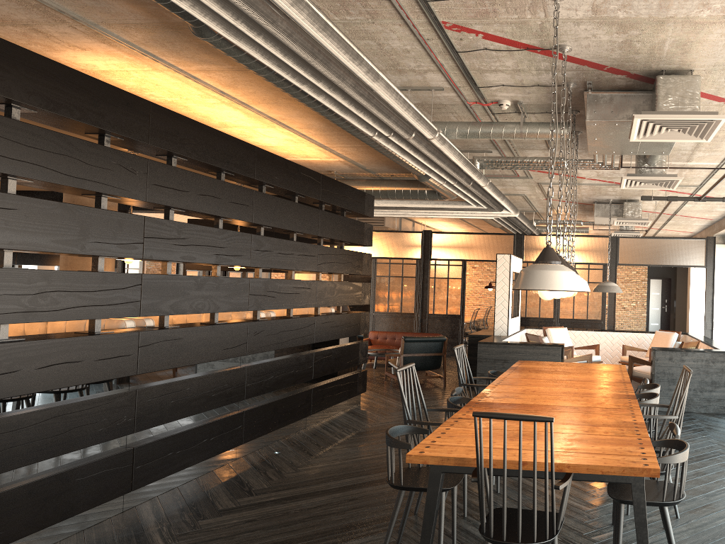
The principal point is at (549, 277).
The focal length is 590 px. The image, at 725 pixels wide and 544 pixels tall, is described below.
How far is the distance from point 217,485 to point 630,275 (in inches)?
527

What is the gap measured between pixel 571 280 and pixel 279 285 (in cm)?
381

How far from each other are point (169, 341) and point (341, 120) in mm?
2015

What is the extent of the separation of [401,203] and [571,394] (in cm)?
505

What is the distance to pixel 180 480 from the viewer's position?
14.6 ft

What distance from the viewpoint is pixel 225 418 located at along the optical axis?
4870 millimetres

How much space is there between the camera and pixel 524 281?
291 cm

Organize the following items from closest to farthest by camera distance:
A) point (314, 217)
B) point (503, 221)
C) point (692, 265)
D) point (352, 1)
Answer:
point (352, 1) < point (314, 217) < point (503, 221) < point (692, 265)

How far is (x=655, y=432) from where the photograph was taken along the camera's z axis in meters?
4.09

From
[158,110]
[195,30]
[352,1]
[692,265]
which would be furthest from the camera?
[692,265]

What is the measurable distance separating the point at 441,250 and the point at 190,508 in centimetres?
873

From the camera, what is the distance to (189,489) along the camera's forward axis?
436 cm

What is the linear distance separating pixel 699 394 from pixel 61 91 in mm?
7040

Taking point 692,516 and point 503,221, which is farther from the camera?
point 503,221

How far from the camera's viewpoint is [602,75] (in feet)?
13.8

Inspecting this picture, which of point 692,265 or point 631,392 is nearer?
point 631,392

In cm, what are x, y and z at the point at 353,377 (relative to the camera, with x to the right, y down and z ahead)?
(-246, 125, 740)

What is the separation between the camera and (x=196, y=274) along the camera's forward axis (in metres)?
14.0

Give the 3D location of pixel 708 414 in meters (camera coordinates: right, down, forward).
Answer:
(2.09, 1.79, 7.70)

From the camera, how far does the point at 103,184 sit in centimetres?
361

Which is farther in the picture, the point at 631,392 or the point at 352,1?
the point at 631,392

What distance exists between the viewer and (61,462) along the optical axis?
3451mm

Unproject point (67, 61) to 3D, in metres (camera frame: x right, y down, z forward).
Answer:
(-3.49, -1.56, 4.26)
